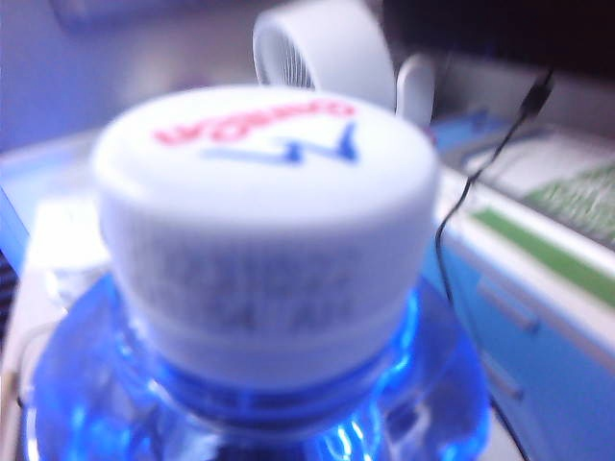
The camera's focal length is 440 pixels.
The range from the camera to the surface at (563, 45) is 28.4 centimeters.
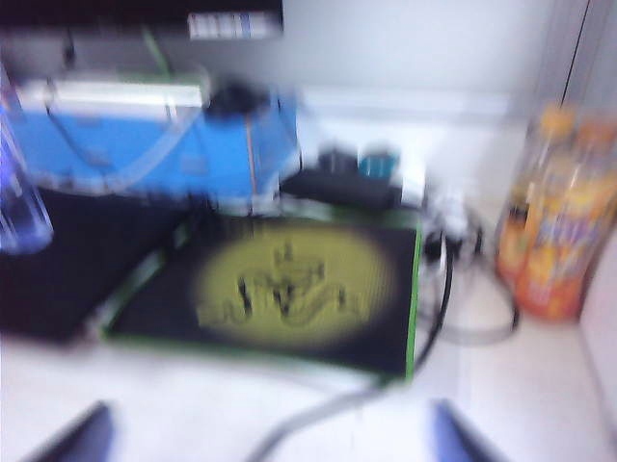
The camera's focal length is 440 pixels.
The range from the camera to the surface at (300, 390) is 42.0 centimeters.
